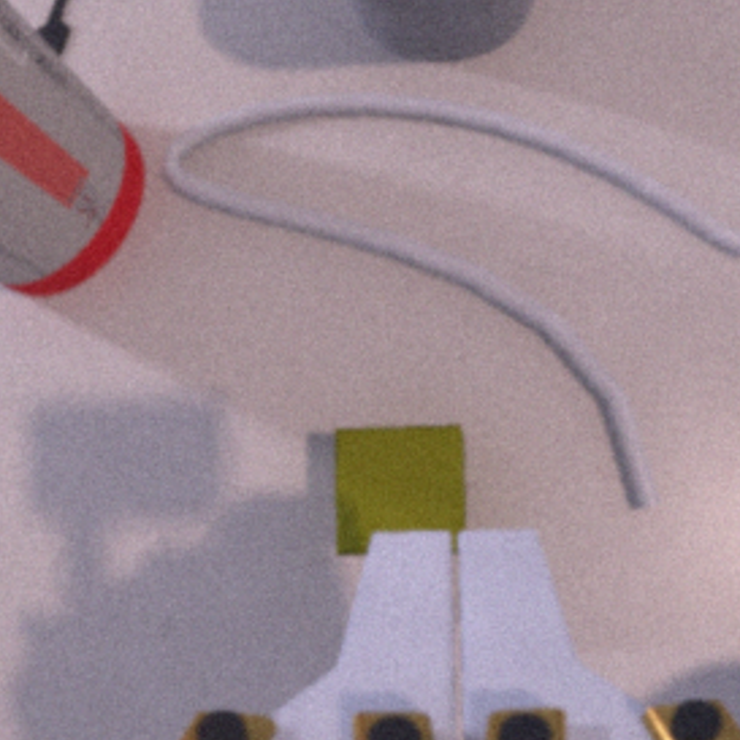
depth of the block at (397,483) (meters)	0.16
measured distance the key at (58,9) to the block at (397,483) (meters)	0.24
distance the point at (280,42) to the point at (665,494) (meters)	0.19
deeper of the point at (665,494) and the point at (402,60)	point at (402,60)
